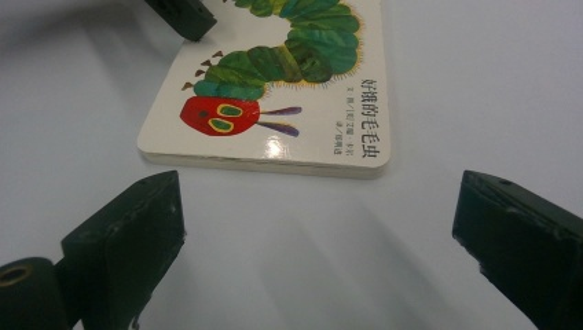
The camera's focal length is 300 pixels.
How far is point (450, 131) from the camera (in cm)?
15.9
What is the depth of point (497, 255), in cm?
7.5
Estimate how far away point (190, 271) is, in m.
0.126
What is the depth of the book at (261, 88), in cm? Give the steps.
True size: about 12.9 cm
Edges: (161, 88), (385, 88)
Size in the image = 385 - 161 = 224 px
Depth = focal length * true size / size in the image = 300 * 12.9 / 224 = 17.3 cm
